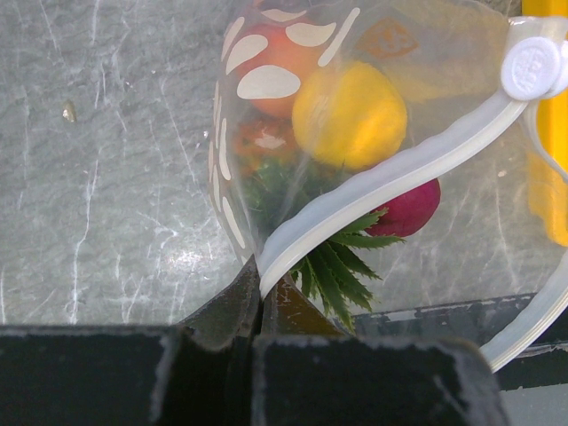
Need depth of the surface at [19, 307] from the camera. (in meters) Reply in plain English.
Estimated at 0.417m.

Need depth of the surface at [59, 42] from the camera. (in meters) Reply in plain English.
Estimated at 0.343m.

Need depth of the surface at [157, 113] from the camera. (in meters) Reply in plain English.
Estimated at 0.358m.

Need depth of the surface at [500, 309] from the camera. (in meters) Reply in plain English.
Estimated at 0.407m.

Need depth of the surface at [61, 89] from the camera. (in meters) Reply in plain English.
Estimated at 0.354m.

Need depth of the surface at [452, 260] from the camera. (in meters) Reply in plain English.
Estimated at 0.393m.

